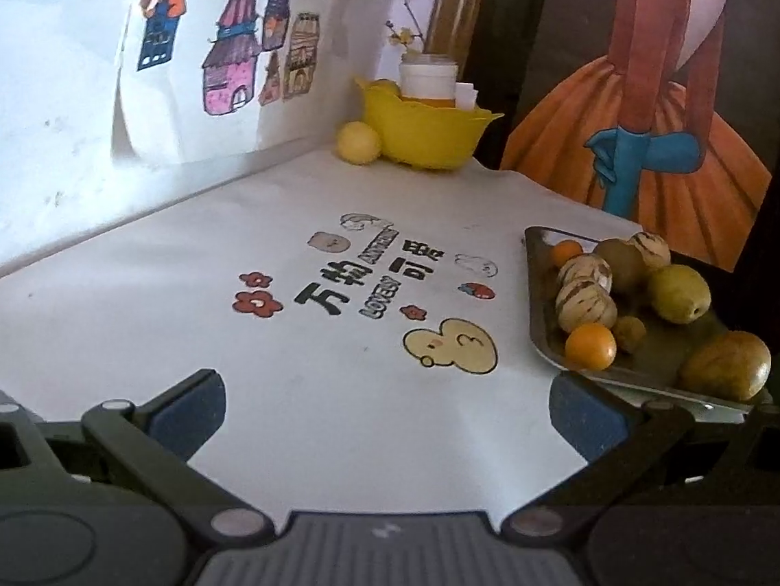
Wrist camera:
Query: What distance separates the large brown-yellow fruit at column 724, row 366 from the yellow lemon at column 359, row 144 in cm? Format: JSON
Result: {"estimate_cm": 50.2}
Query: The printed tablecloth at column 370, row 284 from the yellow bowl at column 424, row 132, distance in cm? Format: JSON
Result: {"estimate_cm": 35.4}
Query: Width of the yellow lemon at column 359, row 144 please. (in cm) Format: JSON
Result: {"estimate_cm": 5.8}
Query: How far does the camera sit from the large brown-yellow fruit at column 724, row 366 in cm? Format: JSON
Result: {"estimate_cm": 28.7}
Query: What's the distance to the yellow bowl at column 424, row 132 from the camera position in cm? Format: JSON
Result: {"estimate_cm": 66.8}
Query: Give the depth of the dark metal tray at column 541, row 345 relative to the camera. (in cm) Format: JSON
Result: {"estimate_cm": 31.7}
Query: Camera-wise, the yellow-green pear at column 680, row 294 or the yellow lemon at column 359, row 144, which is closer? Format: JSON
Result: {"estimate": "yellow-green pear"}
